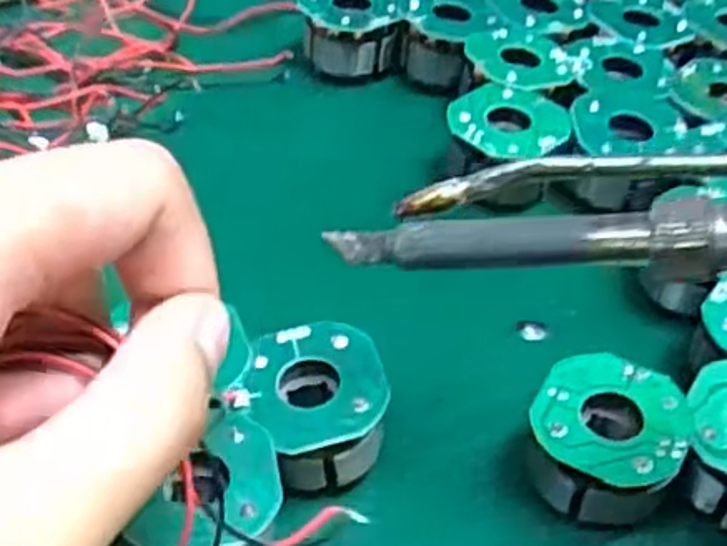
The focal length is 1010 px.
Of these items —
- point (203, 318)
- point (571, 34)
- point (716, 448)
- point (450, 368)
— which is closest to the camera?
point (203, 318)

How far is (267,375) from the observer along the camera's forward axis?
203 millimetres

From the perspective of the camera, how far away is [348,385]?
0.657 feet

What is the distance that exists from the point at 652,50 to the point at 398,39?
75 mm

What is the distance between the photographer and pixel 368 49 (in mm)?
309

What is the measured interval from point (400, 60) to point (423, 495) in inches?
6.04

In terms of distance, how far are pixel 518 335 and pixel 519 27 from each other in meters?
0.107

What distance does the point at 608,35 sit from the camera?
1.002 feet

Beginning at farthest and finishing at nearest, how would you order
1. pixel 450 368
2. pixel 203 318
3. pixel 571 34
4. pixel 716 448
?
pixel 571 34 → pixel 450 368 → pixel 716 448 → pixel 203 318

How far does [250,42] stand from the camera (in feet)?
1.093

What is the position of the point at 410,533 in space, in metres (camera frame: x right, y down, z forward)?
(0.009, 0.052, 0.201)

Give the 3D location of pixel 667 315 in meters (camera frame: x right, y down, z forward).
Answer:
(0.074, 0.010, 0.249)

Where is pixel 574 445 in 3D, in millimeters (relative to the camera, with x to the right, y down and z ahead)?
(41, 33, 195)

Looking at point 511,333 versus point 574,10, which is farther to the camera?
point 574,10

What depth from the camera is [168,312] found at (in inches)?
5.93

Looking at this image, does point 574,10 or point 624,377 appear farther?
point 574,10

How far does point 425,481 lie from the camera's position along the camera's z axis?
0.693ft

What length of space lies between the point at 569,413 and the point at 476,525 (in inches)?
1.17

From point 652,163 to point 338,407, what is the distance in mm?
75

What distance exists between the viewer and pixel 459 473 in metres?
0.214

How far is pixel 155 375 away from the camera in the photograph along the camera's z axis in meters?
0.142

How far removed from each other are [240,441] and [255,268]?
0.072 metres

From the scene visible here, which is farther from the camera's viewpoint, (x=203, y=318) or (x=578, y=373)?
(x=578, y=373)
